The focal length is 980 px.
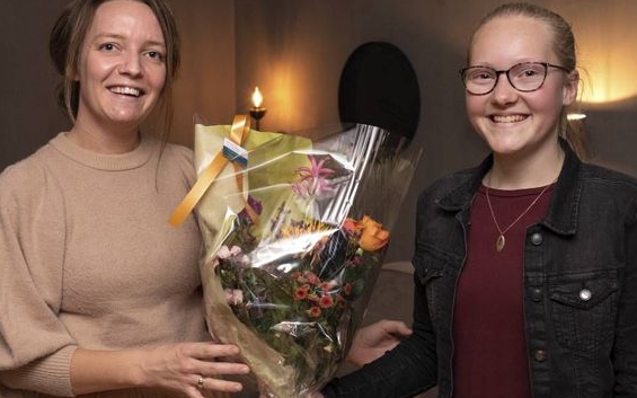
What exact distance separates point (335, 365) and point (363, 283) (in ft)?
0.49

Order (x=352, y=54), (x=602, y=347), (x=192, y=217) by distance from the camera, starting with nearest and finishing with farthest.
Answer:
(x=602, y=347) → (x=192, y=217) → (x=352, y=54)

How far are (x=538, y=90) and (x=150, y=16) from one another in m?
0.70

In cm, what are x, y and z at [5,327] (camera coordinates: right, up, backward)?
(-53, -22, -165)

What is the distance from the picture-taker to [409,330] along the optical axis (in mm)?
1874

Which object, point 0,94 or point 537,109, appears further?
point 0,94

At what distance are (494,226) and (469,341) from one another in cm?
19

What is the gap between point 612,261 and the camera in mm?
1452

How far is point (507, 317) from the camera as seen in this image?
153 cm

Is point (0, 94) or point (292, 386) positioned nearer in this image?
point (292, 386)

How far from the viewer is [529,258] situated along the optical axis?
4.93 feet

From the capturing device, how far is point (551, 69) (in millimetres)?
1494

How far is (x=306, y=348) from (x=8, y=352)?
53cm

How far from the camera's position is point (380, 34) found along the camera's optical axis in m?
4.10

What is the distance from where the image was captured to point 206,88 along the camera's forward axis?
5.11 meters

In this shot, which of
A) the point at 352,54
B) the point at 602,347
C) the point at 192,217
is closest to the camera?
the point at 602,347

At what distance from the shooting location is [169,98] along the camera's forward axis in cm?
186

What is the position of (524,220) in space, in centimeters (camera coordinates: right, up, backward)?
(32, -3, -153)

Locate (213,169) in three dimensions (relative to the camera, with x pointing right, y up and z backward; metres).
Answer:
(-0.17, 0.05, -1.62)

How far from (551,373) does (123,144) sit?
2.83 feet

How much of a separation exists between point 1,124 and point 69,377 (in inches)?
119

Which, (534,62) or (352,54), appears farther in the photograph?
(352,54)

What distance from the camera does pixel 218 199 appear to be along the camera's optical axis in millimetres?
1605
